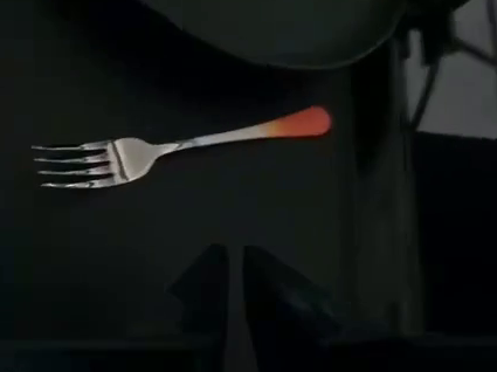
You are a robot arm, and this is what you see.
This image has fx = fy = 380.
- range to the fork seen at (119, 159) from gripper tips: 98 millimetres.
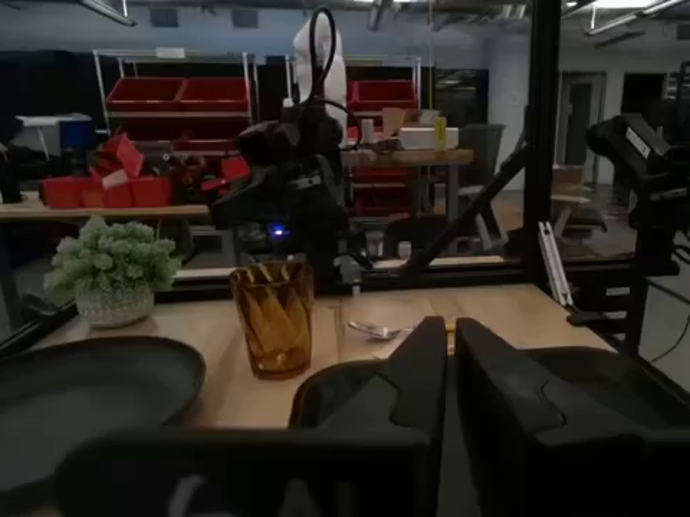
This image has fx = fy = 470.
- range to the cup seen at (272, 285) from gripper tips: 416 millimetres.
